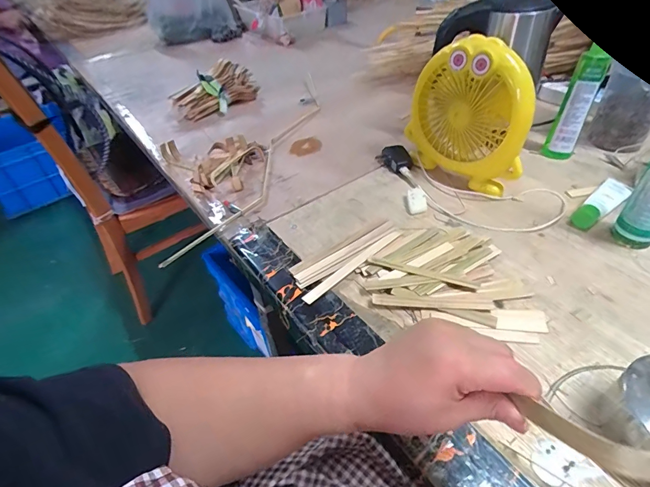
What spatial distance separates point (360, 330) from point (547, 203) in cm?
38.3

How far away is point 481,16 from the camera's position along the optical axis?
64.7 centimetres

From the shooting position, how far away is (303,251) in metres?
0.55

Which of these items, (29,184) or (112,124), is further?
(29,184)

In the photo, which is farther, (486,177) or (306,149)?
(306,149)

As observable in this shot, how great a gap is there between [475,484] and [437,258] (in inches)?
10.56

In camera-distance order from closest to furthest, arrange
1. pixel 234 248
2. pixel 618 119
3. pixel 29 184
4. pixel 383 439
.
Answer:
pixel 383 439, pixel 234 248, pixel 618 119, pixel 29 184

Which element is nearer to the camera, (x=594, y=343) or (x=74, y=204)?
(x=594, y=343)

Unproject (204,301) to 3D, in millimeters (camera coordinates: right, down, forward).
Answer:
(-428, 206, 1371)

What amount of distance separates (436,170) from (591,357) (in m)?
0.40

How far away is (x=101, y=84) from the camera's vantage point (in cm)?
120.2

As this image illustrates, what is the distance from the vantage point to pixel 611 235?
21.62 inches

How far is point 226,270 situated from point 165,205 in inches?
10.12

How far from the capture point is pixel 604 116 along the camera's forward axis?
27.74 inches

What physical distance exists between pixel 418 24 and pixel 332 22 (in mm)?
715

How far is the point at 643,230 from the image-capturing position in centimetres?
50.3

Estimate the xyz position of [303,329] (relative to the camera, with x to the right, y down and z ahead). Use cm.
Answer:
(-2.6, 10.4, 46.2)

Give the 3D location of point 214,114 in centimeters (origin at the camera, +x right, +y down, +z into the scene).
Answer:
(-28.2, -33.0, 98.3)

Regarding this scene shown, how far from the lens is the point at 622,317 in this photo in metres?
0.44

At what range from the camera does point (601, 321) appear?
443mm

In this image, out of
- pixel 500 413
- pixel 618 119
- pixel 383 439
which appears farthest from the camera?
pixel 618 119

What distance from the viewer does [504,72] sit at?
53.1 centimetres

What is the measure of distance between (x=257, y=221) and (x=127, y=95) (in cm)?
75.1
